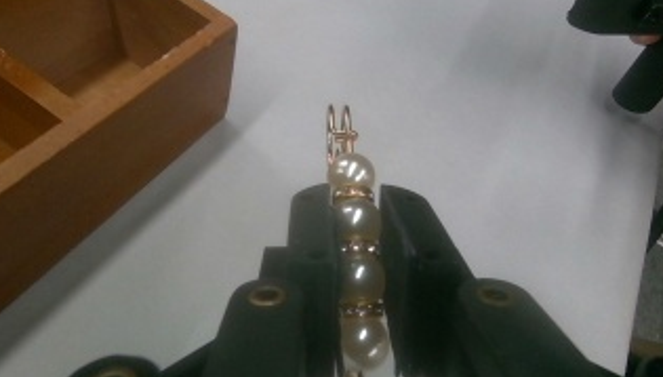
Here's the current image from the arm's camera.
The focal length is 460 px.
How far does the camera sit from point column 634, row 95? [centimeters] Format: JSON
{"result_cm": 26.1}
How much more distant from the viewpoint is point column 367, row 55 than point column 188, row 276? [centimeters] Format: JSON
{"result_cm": 9.1}
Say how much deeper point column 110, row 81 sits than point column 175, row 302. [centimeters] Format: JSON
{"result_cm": 4.0}
